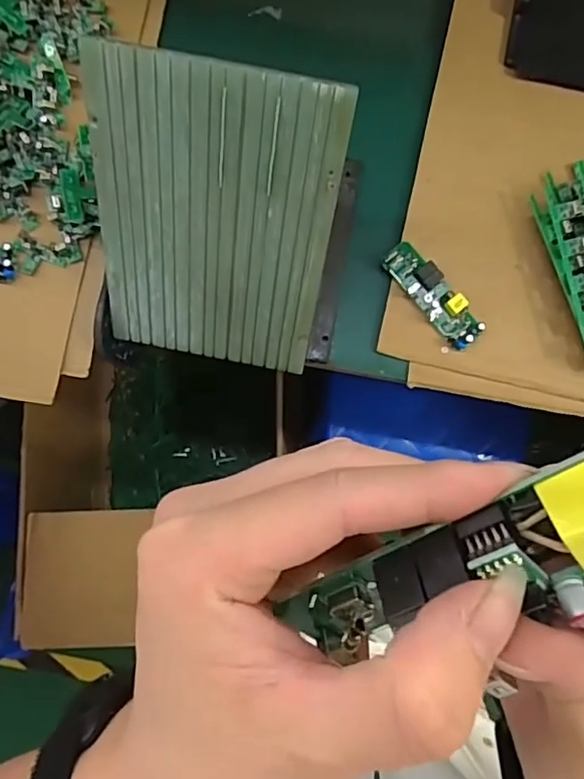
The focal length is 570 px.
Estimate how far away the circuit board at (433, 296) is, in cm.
52.9
